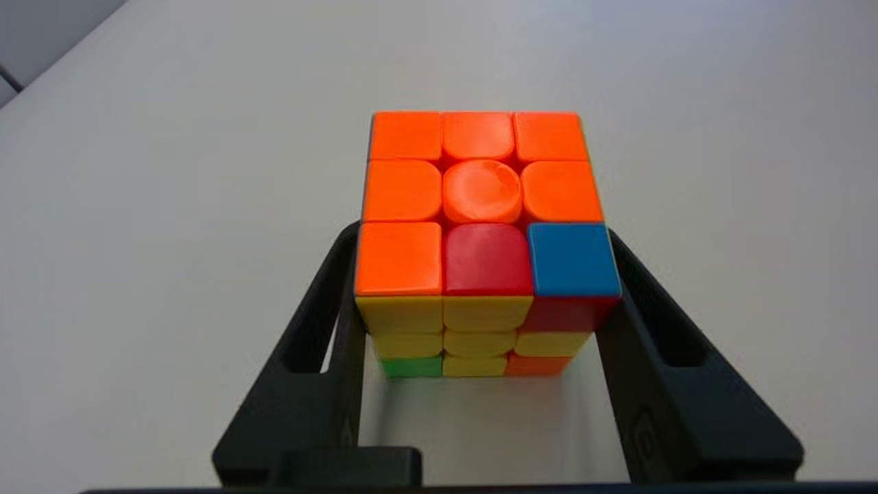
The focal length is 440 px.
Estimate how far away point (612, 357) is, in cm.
10.3
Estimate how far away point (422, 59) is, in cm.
23.2
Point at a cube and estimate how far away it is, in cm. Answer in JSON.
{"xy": [481, 199], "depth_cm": 10.6}
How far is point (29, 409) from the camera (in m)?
0.14
